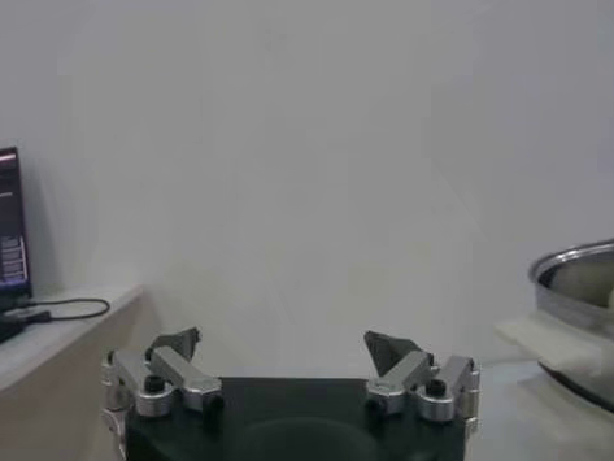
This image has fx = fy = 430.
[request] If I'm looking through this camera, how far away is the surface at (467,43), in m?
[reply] 0.632 metres.
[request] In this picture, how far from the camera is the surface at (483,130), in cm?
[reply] 64.5 centimetres.
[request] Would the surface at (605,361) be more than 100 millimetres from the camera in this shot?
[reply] Yes.
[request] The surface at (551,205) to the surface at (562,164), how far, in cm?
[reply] 6.1 centimetres.
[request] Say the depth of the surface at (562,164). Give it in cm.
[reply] 64.8 centimetres.
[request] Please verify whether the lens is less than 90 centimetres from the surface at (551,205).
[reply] Yes.
